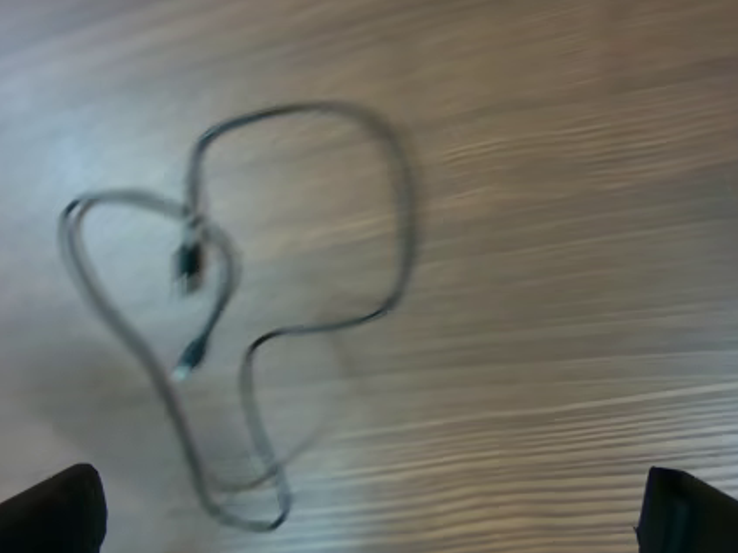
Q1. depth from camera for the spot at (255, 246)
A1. 34.0 cm or so.

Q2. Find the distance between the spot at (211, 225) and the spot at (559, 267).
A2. 20.3 cm

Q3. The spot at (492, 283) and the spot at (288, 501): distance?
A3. It's about 19.8 cm.

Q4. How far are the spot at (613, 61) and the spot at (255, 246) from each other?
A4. Around 21.9 cm, point to point.

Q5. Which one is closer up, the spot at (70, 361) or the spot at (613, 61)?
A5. Pretty sure it's the spot at (613, 61).

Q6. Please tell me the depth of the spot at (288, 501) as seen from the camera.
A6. Roughly 37.3 cm.

